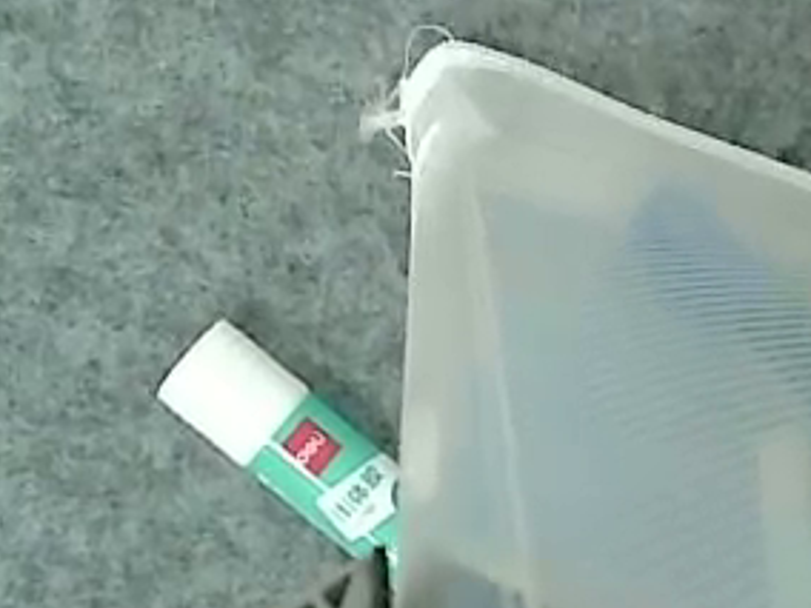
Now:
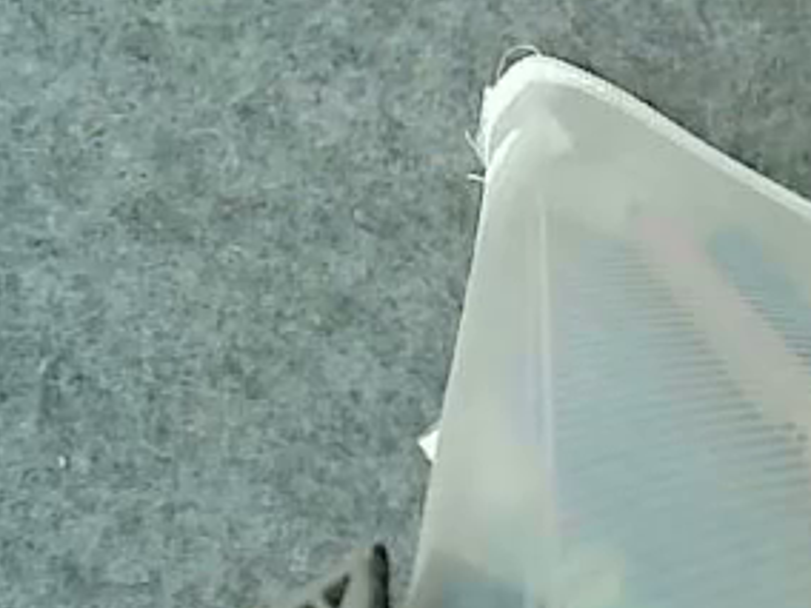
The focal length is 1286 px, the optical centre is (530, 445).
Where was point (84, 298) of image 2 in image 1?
out of view
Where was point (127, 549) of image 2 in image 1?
out of view
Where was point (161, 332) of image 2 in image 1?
out of view
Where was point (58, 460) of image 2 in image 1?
out of view
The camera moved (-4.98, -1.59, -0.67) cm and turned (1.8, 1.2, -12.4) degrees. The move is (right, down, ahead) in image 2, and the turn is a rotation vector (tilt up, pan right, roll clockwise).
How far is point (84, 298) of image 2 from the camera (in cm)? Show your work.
Same point in image 1: out of view, so can't triangulate
Estimated depth: about 24.8 cm
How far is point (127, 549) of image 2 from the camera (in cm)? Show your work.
Same point in image 1: out of view, so can't triangulate
Estimated depth: about 25.2 cm
